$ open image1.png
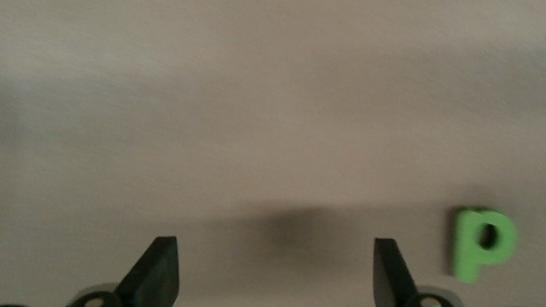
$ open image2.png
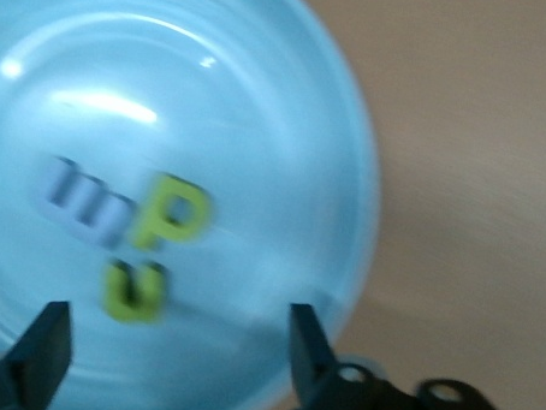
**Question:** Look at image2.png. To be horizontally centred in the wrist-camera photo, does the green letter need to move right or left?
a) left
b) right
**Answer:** b

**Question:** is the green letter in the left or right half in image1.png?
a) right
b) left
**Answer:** a

